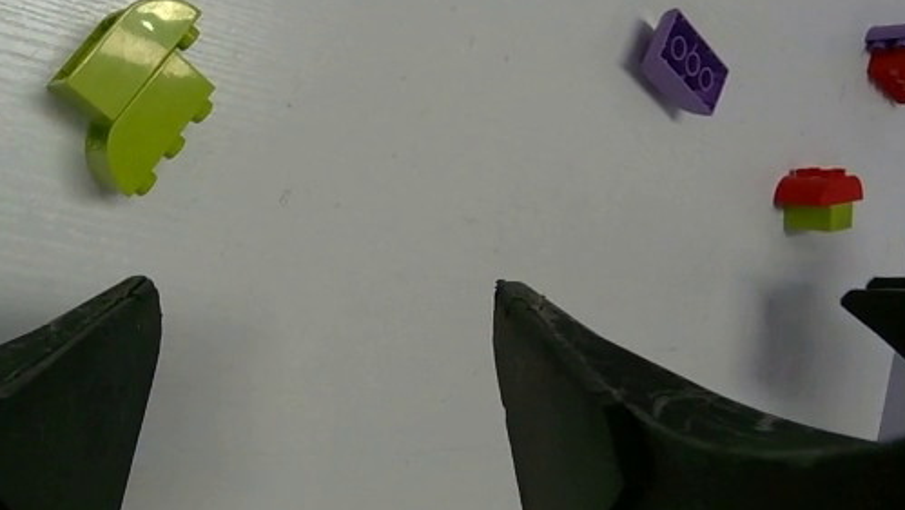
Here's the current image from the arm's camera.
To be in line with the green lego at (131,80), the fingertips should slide 6.5 cm left.
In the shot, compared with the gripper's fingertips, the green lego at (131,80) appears higher.
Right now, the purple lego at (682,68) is 33.0 cm from the gripper tips.
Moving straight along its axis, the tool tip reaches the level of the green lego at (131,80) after 9.4 cm.
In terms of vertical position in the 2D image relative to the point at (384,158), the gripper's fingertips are further down.
